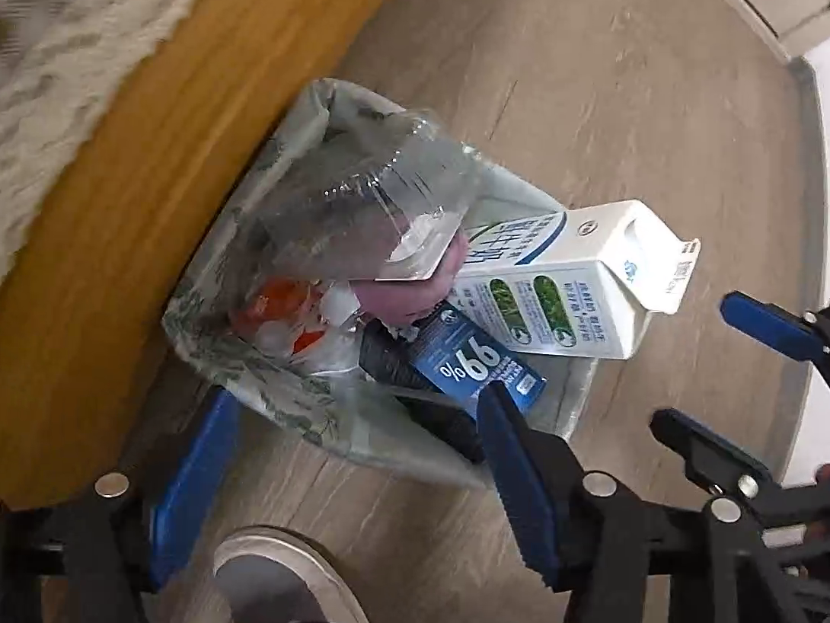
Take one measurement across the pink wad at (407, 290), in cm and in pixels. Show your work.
True size ~ 7.0 cm
Edge pixels: (363, 311), (461, 266)
Apparent size = sqrt((461 - 363)**2 + (311 - 266)**2) = 108 px
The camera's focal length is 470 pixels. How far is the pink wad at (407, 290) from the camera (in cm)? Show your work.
Depth = focal length * true size / apparent size = 470 * 7.0 / 108 = 30.5 cm
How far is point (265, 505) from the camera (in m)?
0.412
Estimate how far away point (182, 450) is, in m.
0.087
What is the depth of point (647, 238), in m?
0.224
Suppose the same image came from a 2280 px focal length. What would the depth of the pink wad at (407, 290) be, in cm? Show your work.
Depth = focal length * true size / apparent size = 2280 * 7.0 / 108 = 147.8 cm
